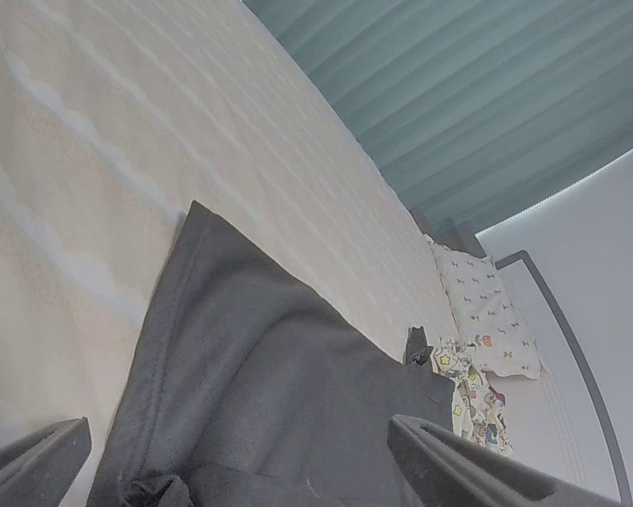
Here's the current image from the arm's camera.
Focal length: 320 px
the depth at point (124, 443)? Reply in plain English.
I'd say 10.0cm.
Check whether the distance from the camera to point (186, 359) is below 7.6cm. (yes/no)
no
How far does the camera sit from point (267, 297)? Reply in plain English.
21.7cm.
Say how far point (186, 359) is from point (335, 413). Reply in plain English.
My estimate is 14.2cm.
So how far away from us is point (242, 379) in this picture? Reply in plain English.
I'd say 16.9cm.
